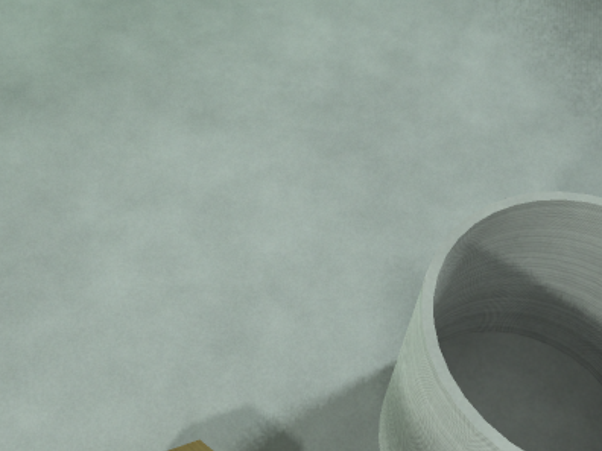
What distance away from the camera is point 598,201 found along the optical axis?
225 mm

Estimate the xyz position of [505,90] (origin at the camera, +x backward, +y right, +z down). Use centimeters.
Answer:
(-37.1, 9.7, -6.4)

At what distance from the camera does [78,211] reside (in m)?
0.31

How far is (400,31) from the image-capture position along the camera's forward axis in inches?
15.45

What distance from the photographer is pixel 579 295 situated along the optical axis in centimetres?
25.7

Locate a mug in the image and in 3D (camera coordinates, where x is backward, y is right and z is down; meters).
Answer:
(567, 381), at (-0.275, 0.095, 0.056)

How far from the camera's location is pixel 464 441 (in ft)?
0.62

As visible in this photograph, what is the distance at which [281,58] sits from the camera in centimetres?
37.6

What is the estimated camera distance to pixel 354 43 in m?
0.39

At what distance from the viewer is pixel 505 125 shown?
1.171 ft
